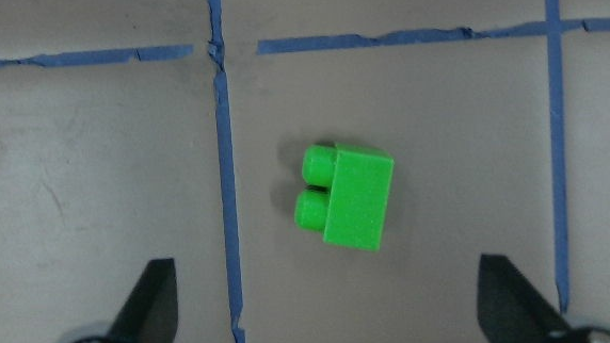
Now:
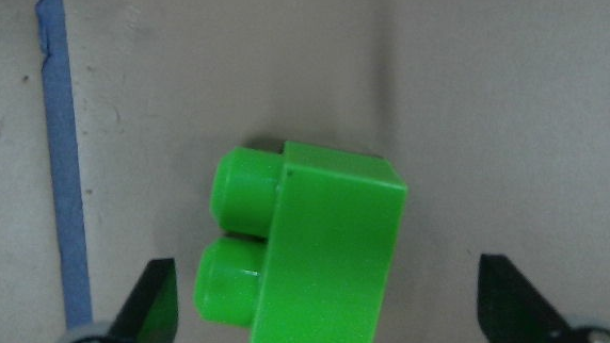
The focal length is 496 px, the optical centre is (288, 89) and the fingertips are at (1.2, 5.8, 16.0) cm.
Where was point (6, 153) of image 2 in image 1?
[198, 152]
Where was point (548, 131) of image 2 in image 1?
[465, 136]
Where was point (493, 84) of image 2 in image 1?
[435, 113]
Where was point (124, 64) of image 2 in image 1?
[255, 106]
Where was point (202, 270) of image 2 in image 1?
[298, 204]
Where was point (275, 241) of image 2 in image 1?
[334, 187]
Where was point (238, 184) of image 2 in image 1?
[316, 162]
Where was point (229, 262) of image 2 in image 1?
[311, 199]
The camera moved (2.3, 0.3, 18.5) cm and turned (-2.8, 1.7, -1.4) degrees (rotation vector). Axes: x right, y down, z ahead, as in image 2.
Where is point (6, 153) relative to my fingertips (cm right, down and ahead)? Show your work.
Same point in image 1: (198, 152)
Lens distortion: small
Without the rotation = (198, 152) rotated by (2.8, -1.7, 1.4) degrees = (182, 125)
Shift in x = 182 - 6 = 176 px
Pixels from centre = 182 - 288 = -106 px
Depth = (focal length * move right - pixels from centre * move ahead) / shift = (496 * 2.3 - (-106) * 18.5) / 176 = (1140.8 - (-1961)) / 176 = 3101.8 / 176 = 17.6 cm
Right of the camera = (x - centre x) * depth / focal length = (6 - 288) * 17.6 / 496 = -10.0 cm
Down from the camera = (y - centre y) * depth / focal length = (153 - 89) * 17.6 / 496 = 2.3 cm
Offset = (right, down, depth) - fingertips = (-10.0, 2.3, 17.6) - (1.2, 5.8, 16.0) = (-11.2, -3.5, 1.6) cm
Between the fingers? no
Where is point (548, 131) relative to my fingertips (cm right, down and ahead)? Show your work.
Same point in image 1: (465, 136)
Lens distortion: small
Without the rotation = (465, 136) rotated by (2.8, -1.7, 1.4) degrees = (447, 115)
Shift in x = 447 - 548 = -101 px
Pixels from centre = 447 - 288 = 159 px
Depth = (focal length * move right - pixels from centre * move ahead) / shift = (496 * 2.3 - 159 * 18.5) / (-101) = (1140.8 - 2941.5) / (-101) = -1800.7 / (-101) = 17.8 cm
Right of the camera = (x - centre x) * depth / focal length = (548 - 288) * 17.8 / 496 = 9.3 cm
Down from the camera = (y - centre y) * depth / focal length = (131 - 89) * 17.8 / 496 = 1.5 cm
Offset = (right, down, depth) - fingertips = (9.3, 1.5, 17.8) - (1.2, 5.8, 16.0) = (8.1, -4.3, 1.8) cm
Between the fingers? no
